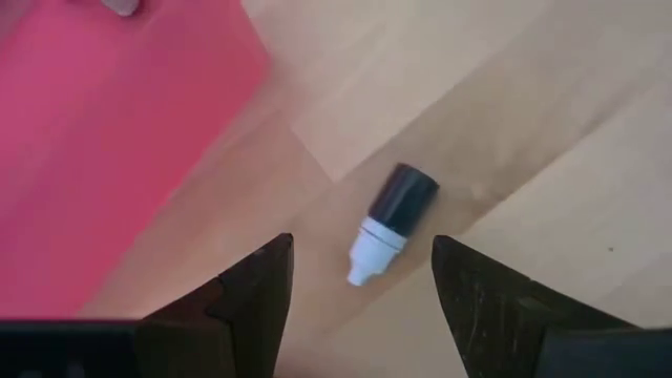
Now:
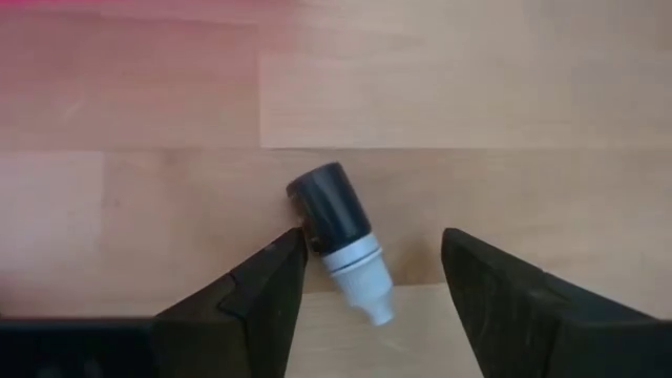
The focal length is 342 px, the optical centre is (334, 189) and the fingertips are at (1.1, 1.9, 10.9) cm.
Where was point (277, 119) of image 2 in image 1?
[331, 156]
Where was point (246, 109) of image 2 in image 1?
[309, 165]
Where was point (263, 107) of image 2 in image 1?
[317, 156]
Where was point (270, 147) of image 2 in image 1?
[341, 177]
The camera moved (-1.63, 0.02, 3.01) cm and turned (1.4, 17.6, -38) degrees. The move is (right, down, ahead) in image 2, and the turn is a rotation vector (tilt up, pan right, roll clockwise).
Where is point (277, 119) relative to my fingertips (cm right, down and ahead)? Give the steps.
Same point in image 1: (331, 156)
Lens distortion: small
With the camera's turn undone = (331, 156) rotated by (-1.4, -17.6, 38) degrees = (250, 133)
Disparity in x = 250 - 277 = -27 px
Pixels from centre = 250 - 334 = -84 px
Depth = (focal length * move right - pixels from centre * move ahead) / disparity = (342 * (-1.63) - (-84) * 3.01) / (-27) = (-557.46 - (-252.84)) / (-27) = -304.62 / (-27) = 11.3 cm
Right of the camera = (x - centre x) * depth / focal length = (277 - 334) * 11.3 / 342 = -1.9 cm
Down from the camera = (y - centre y) * depth / focal length = (119 - 189) * 11.3 / 342 = -2.3 cm
Offset = (right, down, depth) - fingertips = (-1.9, -2.3, 11.3) - (1.1, 1.9, 10.9) = (-3.0, -4.2, 0.4) cm
Between the fingers? no
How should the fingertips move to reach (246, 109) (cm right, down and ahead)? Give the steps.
Same point in image 1: (309, 165)
Lens distortion: small
With the camera's turn undone = (309, 165) rotated by (-1.4, -17.6, 38) degrees = (225, 126)
Disparity in x = 225 - 246 = -21 px
Pixels from centre = 225 - 334 = -109 px
Depth = (focal length * move right - pixels from centre * move ahead) / disparity = (342 * (-1.63) - (-109) * 3.01) / (-21) = (-557.46 - (-328.09)) / (-21) = -229.37 / (-21) = 10.9 cm
Right of the camera = (x - centre x) * depth / focal length = (246 - 334) * 10.9 / 342 = -2.8 cm
Down from the camera = (y - centre y) * depth / focal length = (109 - 189) * 10.9 / 342 = -2.5 cm
Offset = (right, down, depth) - fingertips = (-2.8, -2.5, 10.9) - (1.1, 1.9, 10.9) = (-3.9, -4.4, 0.0) cm
Between the fingers? no
